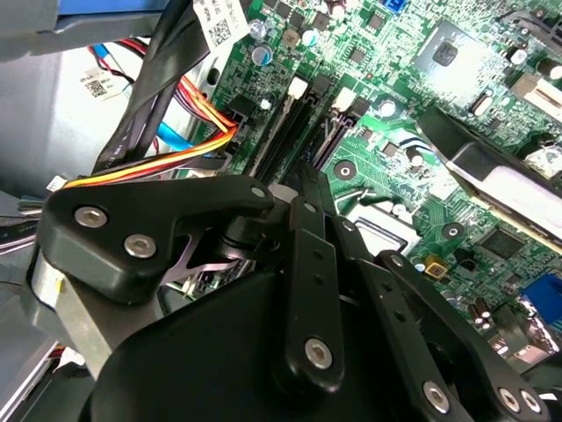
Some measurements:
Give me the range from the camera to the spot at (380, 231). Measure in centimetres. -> 20.3 cm
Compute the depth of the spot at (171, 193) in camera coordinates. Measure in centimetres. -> 9.3 cm
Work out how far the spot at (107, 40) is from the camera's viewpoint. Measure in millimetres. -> 96 mm
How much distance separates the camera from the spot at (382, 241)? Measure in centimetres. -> 20.6 cm
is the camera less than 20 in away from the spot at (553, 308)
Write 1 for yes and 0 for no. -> 1
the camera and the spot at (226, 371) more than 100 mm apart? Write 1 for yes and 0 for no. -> 0
